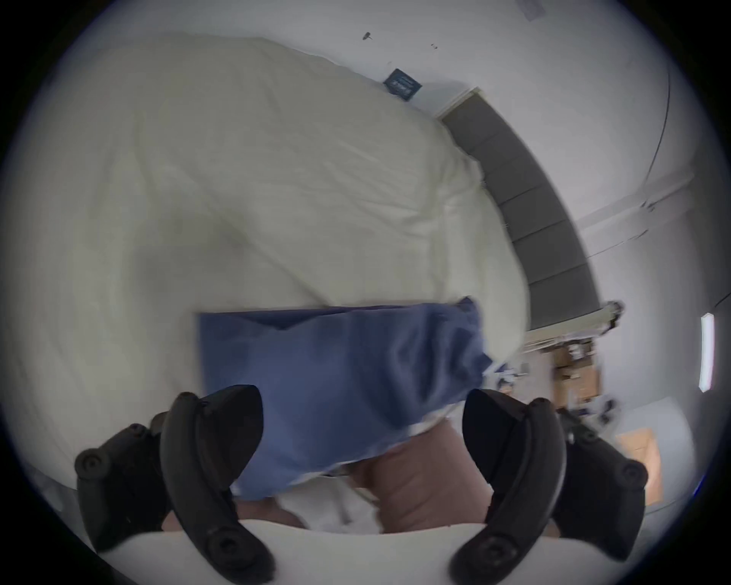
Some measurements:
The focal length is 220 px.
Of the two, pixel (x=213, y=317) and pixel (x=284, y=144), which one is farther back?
pixel (x=284, y=144)
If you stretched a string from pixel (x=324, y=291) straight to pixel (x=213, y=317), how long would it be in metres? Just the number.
0.12
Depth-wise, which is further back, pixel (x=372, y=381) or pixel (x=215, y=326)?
pixel (x=372, y=381)
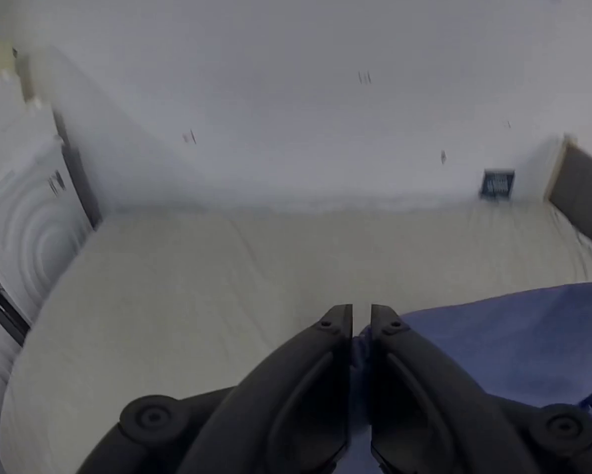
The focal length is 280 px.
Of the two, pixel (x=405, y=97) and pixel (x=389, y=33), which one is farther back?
pixel (x=405, y=97)
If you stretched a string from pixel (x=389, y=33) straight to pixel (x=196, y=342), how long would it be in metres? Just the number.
1.03
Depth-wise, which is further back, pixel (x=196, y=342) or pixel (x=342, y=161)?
pixel (x=342, y=161)
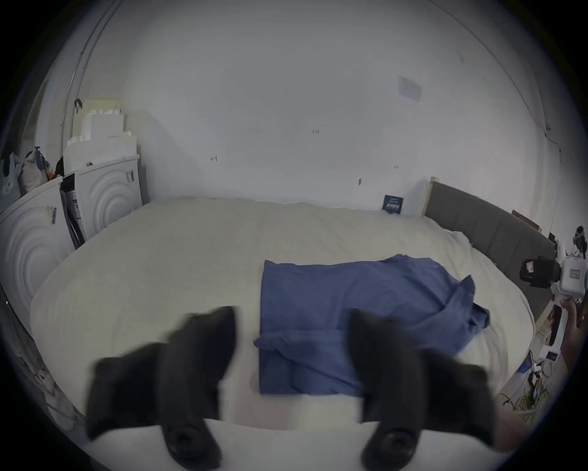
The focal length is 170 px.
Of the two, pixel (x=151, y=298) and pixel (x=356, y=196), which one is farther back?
pixel (x=356, y=196)
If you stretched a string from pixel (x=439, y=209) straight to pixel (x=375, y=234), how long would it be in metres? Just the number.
0.70
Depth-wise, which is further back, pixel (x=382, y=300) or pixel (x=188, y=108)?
pixel (x=188, y=108)
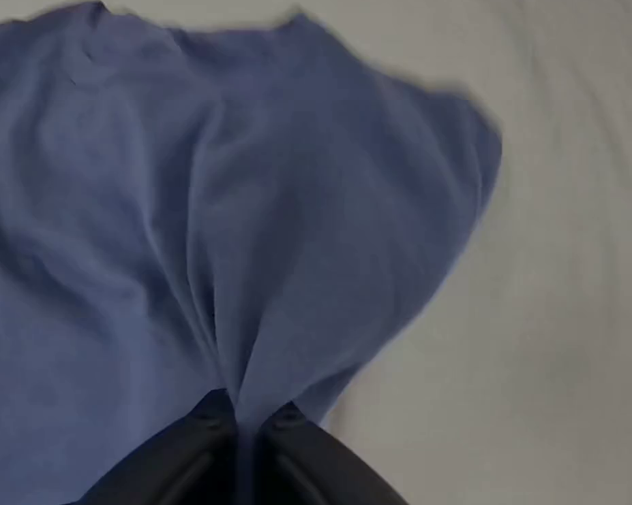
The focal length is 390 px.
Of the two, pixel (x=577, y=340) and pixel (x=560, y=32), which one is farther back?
pixel (x=560, y=32)
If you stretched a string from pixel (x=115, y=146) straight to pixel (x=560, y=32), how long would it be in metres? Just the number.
0.42
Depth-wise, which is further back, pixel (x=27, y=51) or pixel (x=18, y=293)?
pixel (x=27, y=51)
